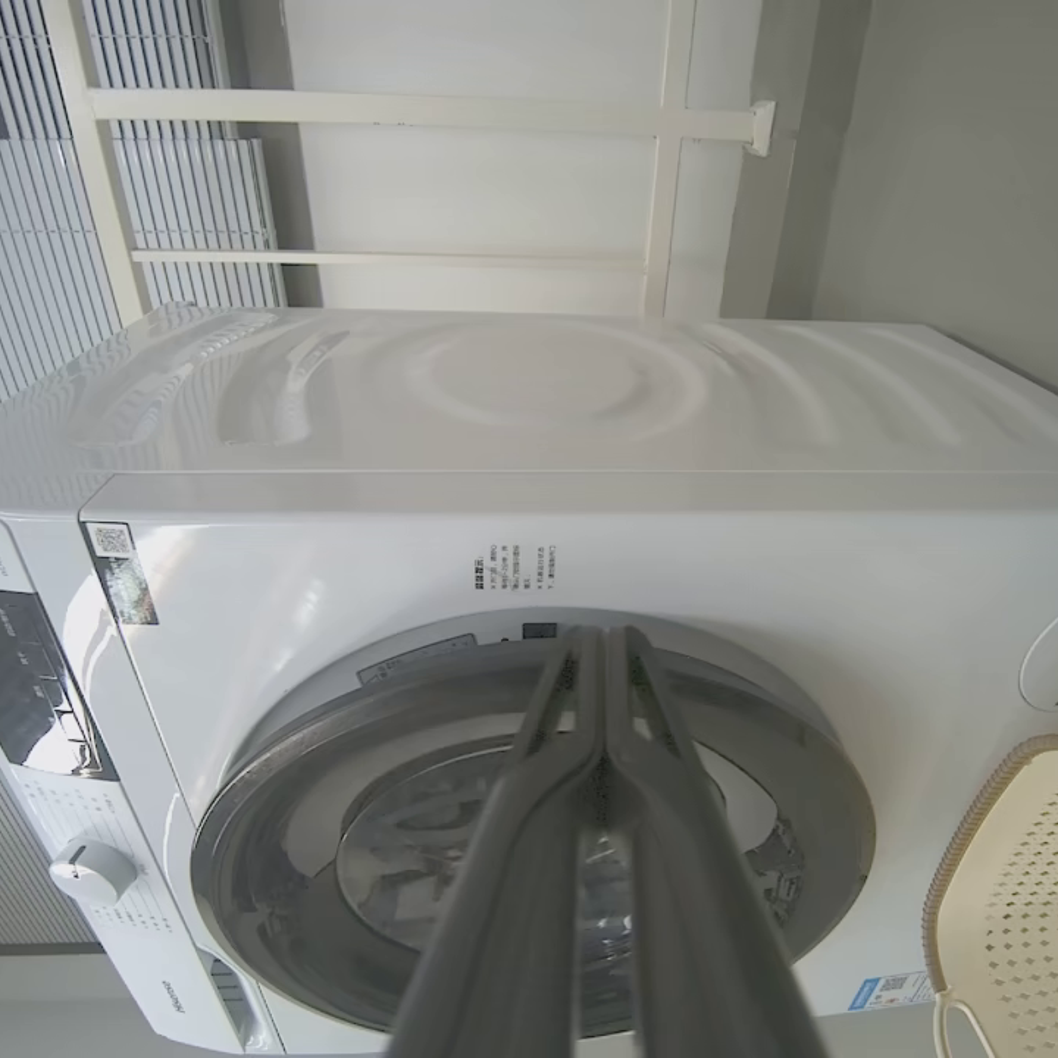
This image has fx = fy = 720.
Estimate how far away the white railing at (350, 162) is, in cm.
105.5
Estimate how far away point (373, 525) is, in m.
0.398
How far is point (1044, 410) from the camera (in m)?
0.570
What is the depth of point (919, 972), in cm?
66.5
